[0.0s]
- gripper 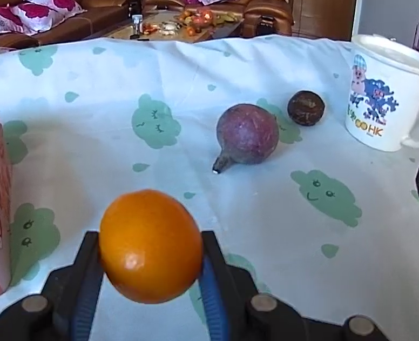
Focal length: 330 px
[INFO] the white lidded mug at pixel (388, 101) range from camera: 27.8 centimeters
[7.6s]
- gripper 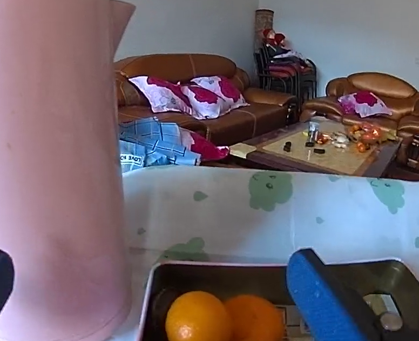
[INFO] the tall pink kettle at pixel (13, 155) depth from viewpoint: 13.4 centimeters
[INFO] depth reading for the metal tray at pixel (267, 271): 22.5 centimeters
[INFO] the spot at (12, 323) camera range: 15.8 centimeters
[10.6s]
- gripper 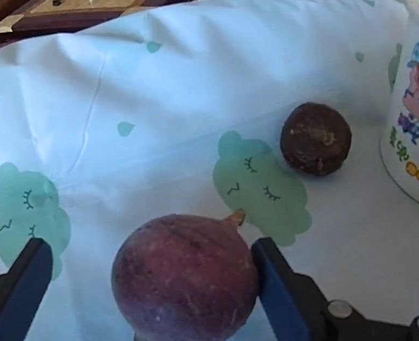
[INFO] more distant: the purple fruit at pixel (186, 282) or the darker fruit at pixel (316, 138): The darker fruit
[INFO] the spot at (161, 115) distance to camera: 16.9 centimeters
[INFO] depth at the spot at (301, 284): 8.6 centimeters
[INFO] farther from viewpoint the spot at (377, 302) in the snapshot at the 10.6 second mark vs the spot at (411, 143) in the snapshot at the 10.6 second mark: The spot at (411, 143) in the snapshot at the 10.6 second mark
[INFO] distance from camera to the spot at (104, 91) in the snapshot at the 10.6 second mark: 16.4 centimeters
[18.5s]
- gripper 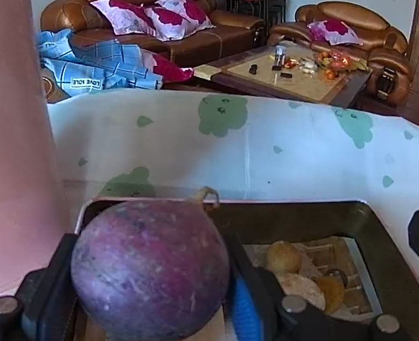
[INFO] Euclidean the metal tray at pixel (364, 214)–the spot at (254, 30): 326.9 centimeters
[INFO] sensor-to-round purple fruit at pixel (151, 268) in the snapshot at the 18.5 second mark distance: 8.0 centimeters
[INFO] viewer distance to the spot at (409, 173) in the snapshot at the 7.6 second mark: 277.3 centimeters
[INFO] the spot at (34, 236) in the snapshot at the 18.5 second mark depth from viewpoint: 17.2 centimeters
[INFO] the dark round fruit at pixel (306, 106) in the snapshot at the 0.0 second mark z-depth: 32.9 centimeters
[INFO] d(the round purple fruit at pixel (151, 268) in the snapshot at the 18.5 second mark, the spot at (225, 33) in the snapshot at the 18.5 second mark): 296.9 centimeters
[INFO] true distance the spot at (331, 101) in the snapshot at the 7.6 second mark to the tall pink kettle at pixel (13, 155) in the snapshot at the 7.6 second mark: 362.8 centimeters
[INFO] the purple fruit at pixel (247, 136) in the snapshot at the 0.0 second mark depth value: 24.3 centimeters
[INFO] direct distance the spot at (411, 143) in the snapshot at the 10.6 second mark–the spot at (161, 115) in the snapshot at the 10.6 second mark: 13.7 centimeters
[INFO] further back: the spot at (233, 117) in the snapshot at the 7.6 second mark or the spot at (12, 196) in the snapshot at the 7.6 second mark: The spot at (233, 117) in the snapshot at the 7.6 second mark
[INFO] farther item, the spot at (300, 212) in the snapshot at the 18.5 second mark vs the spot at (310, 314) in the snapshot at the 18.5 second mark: The spot at (300, 212) in the snapshot at the 18.5 second mark
